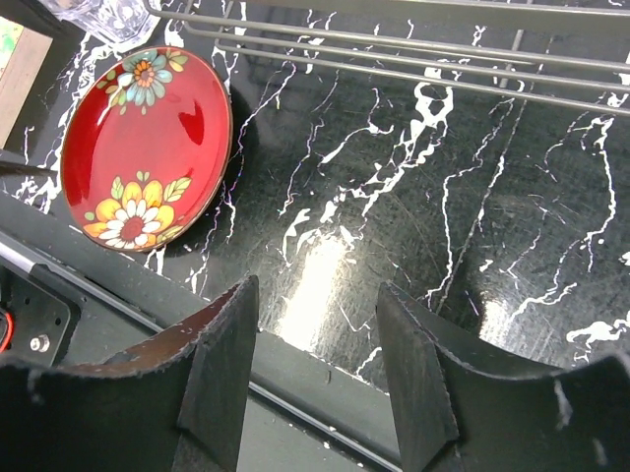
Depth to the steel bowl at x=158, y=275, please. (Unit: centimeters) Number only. No steel bowl visible.
At which pixel can you see the dish rack, and how far away, in centimeters? x=395, y=49, 25.2 cm
